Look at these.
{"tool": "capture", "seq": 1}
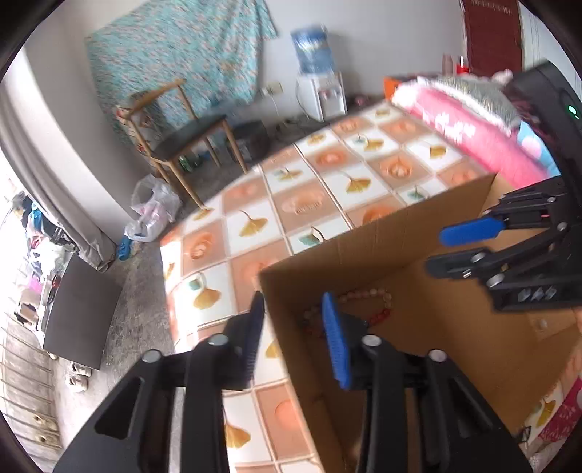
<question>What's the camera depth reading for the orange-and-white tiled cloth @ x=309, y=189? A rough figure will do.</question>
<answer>38 centimeters or so.</answer>
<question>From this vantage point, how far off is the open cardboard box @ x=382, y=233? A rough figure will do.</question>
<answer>Approximately 19 centimeters.</answer>
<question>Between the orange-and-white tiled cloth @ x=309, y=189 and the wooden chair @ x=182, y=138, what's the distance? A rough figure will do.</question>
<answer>My estimate is 90 centimeters.</answer>
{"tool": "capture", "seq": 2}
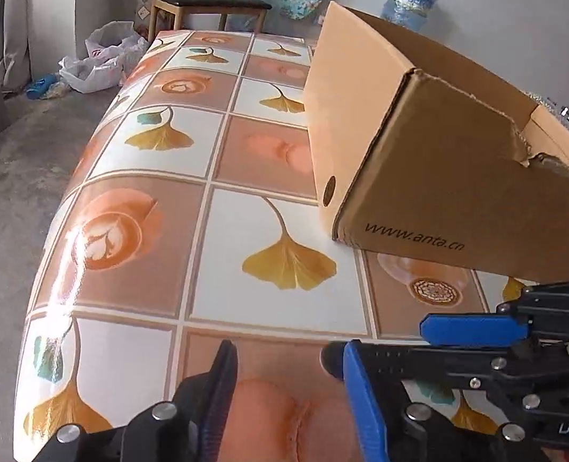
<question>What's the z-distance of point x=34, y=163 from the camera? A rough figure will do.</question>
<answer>Roughly 78 centimeters.</answer>
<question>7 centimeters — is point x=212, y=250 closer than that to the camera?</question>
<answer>no</answer>
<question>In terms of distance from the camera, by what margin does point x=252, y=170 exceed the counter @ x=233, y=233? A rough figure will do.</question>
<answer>By about 4 centimeters.</answer>
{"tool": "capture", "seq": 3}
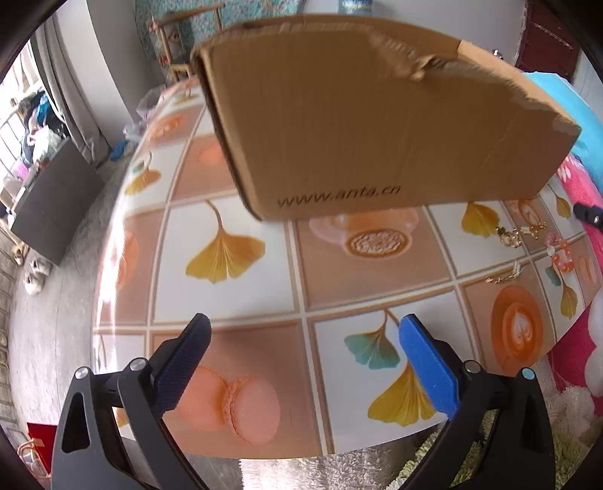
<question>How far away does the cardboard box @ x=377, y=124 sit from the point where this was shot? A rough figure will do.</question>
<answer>It's about 8 centimeters away.</answer>
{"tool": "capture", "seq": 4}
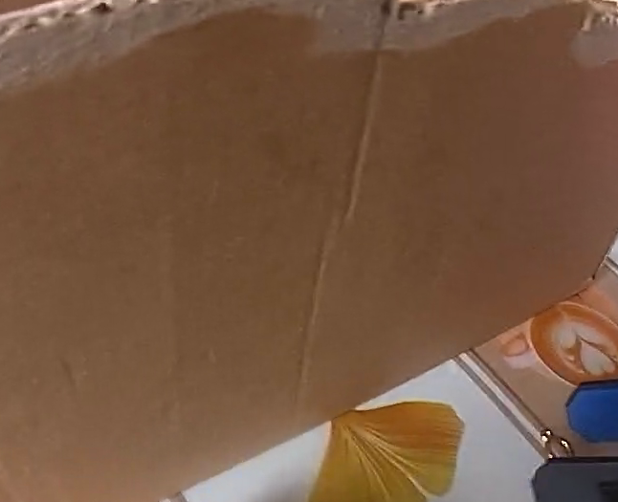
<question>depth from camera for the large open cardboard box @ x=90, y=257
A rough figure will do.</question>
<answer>It's about 7 centimeters away.</answer>
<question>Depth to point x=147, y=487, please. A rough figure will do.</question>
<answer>Roughly 11 centimeters from the viewpoint.</answer>
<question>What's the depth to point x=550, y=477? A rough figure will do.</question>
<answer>Looks like 12 centimeters.</answer>
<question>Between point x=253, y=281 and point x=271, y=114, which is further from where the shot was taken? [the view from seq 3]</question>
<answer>Point x=253, y=281 is farther.</answer>
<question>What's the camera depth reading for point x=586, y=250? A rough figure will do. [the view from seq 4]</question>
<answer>Somewhere near 17 centimeters.</answer>
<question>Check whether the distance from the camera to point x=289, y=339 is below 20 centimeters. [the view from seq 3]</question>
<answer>yes</answer>
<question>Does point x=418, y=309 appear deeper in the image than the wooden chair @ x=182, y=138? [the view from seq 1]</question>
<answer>no</answer>
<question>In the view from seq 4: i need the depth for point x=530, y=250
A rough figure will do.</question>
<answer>15 centimeters, roughly.</answer>
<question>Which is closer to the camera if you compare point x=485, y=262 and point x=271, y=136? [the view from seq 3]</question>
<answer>Going with point x=271, y=136.</answer>
